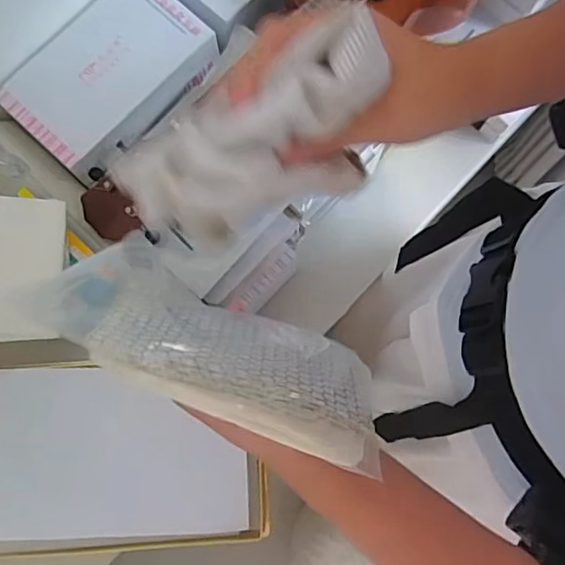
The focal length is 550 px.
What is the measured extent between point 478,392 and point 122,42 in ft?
1.562

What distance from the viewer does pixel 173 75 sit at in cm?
56.4

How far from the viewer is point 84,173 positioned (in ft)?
1.832

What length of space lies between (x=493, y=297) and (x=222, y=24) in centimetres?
42.2

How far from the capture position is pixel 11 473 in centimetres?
47.2

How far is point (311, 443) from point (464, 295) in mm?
182

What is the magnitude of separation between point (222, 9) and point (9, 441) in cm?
47.7

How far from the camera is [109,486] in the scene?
19.01 inches

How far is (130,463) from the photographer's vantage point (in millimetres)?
494

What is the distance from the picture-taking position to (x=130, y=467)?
49.3cm

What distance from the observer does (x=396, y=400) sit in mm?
538

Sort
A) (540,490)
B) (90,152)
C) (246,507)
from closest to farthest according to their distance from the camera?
(540,490) → (246,507) → (90,152)

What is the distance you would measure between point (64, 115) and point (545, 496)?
52.6 centimetres

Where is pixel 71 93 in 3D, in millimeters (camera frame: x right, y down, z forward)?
(-209, -188, 552)

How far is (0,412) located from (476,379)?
396 millimetres

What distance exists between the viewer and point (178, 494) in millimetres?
483

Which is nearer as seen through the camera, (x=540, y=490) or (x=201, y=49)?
(x=540, y=490)

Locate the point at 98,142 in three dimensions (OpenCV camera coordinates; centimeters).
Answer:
(-18.0, -13.8, 54.6)

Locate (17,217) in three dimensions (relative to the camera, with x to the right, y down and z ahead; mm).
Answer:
(-229, -57, 481)

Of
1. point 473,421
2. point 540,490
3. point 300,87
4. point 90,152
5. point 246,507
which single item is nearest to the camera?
point 300,87

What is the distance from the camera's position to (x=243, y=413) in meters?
0.287

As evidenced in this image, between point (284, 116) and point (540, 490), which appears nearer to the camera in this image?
point (284, 116)

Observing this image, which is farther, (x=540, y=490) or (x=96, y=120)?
(x=96, y=120)
